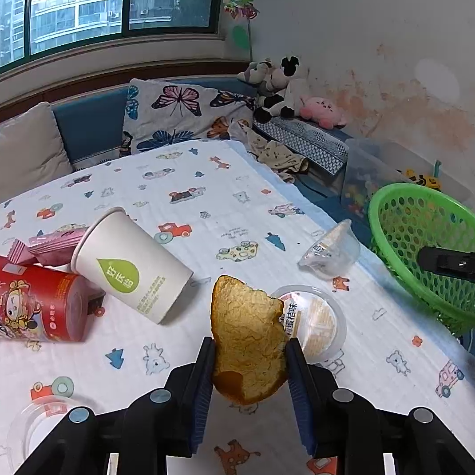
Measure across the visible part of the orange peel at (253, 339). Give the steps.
True size ≈ 3.5 cm
Edges: (214, 341), (288, 339)
Size in pixels = √((288 − 214)² + (341 − 339)²) = 74 px
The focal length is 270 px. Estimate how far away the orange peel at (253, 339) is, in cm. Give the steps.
Distance from the camera = focal length × true size / size in pixels = 270 × 3.5 / 74 = 12.8 cm
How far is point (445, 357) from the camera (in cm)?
22.1
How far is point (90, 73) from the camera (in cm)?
110.9
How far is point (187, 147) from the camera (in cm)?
48.6
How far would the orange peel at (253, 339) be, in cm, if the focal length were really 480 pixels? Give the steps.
Distance from the camera = focal length × true size / size in pixels = 480 × 3.5 / 74 = 22.7 cm
